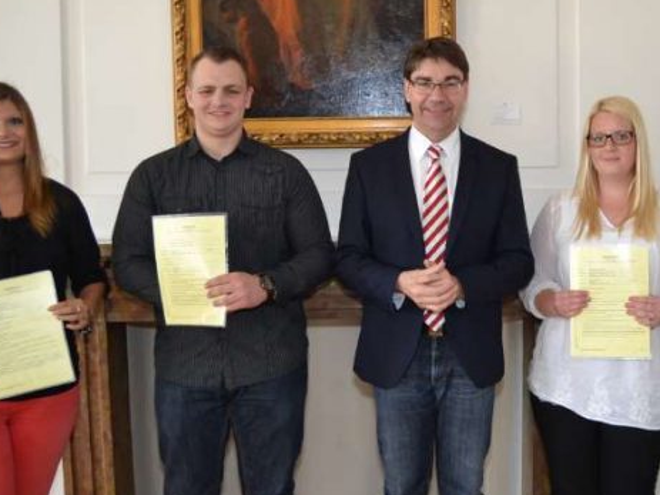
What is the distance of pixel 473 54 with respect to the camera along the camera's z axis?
3306mm

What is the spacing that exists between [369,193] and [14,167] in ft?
3.54

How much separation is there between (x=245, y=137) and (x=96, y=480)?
150 cm

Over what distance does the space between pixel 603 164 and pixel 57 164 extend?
2.36 metres

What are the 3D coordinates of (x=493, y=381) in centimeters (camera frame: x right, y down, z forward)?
(51, 42, 229)

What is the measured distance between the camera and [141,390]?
3.37 m

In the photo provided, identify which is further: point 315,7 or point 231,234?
point 315,7

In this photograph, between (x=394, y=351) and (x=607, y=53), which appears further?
(x=607, y=53)

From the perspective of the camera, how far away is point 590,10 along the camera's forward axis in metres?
3.26

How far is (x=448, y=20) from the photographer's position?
3.23 m

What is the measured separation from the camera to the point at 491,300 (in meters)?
2.24

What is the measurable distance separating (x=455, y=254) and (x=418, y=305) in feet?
0.65

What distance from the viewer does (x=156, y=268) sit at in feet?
7.59

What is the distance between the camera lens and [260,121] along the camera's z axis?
3.32m

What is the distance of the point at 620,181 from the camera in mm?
2287

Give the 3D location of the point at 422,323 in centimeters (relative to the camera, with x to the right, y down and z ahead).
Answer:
(28, 23, 224)

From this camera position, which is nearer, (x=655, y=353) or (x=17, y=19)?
(x=655, y=353)

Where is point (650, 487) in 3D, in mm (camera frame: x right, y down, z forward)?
(982, 734, 2201)

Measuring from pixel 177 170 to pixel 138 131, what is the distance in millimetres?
1163

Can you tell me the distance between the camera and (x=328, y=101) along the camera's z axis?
3.31 metres

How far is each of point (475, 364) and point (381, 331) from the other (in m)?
0.31
